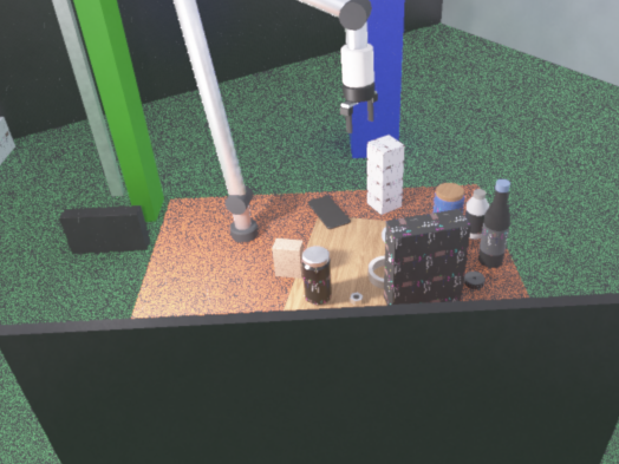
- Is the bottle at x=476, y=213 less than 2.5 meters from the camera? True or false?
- true
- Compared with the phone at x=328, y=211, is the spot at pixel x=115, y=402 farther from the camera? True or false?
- false
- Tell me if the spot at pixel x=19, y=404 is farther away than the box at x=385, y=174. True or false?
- true
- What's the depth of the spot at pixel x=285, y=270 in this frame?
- 1.41 meters
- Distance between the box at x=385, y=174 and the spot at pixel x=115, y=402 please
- 0.90 meters
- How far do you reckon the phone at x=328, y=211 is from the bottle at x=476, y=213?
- 0.41 meters
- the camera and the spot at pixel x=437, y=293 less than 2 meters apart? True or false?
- true
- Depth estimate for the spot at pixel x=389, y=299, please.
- 1.30 meters
